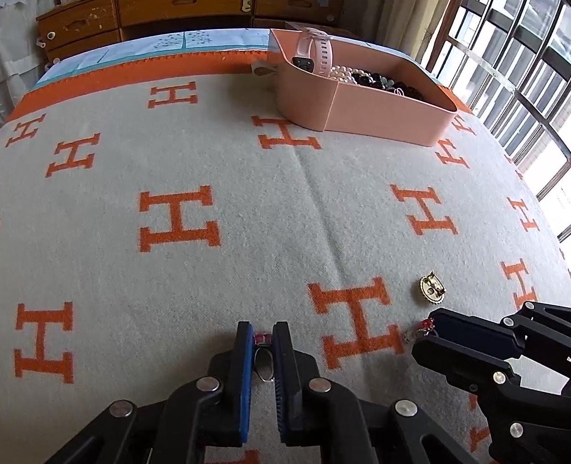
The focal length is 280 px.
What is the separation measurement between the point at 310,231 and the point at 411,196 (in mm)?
93

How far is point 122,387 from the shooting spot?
0.098 m

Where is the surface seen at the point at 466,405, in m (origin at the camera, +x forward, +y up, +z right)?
(0.117, -0.099, 0.114)

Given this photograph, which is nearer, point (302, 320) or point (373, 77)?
point (302, 320)

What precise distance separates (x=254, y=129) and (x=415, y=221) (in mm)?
137

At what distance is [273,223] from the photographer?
161 millimetres

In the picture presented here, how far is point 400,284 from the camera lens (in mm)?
153

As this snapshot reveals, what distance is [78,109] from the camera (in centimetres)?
20.6

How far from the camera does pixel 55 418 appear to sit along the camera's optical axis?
7.8cm

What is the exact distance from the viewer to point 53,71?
0.879 ft

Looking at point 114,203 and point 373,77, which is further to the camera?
point 373,77

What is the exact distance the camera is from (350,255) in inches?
6.21

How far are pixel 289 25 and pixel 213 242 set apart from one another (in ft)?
2.995

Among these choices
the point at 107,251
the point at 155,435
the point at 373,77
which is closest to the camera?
the point at 155,435

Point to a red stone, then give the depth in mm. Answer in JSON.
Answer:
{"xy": [264, 357], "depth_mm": 118}

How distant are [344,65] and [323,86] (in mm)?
145

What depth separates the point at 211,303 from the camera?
0.424ft

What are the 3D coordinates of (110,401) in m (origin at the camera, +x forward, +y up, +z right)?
(0.093, -0.078, -0.081)
